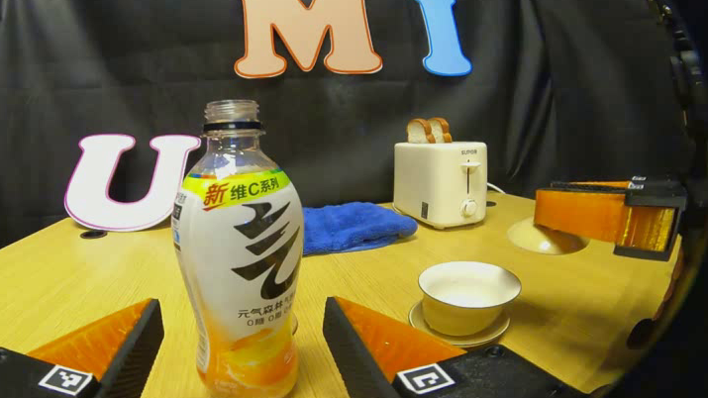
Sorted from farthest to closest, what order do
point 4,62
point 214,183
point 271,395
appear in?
1. point 4,62
2. point 271,395
3. point 214,183

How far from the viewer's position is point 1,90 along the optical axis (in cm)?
32.7

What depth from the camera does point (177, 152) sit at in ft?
1.970

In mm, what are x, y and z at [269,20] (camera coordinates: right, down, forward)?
(-161, -464, 600)

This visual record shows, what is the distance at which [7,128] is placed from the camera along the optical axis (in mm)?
363

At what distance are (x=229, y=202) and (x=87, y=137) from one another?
0.699 metres

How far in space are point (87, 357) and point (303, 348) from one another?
18.6 centimetres

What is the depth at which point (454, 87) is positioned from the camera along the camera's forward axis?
80.2cm

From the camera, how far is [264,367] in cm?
13.2

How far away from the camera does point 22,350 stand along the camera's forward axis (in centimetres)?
11.9

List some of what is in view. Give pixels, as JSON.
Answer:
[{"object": "uncapped water bottle", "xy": [240, 257]}, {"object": "open teacup", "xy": [467, 296]}]

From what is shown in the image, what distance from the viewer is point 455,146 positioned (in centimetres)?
52.8

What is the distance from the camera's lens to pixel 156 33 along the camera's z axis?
1.701 ft

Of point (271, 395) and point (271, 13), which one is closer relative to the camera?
point (271, 395)

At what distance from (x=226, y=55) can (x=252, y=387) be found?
70.4 cm

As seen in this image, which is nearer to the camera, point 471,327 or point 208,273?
point 208,273

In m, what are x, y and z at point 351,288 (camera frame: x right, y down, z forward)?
(0.002, 0.113, 0.344)

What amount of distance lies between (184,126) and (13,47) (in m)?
0.531
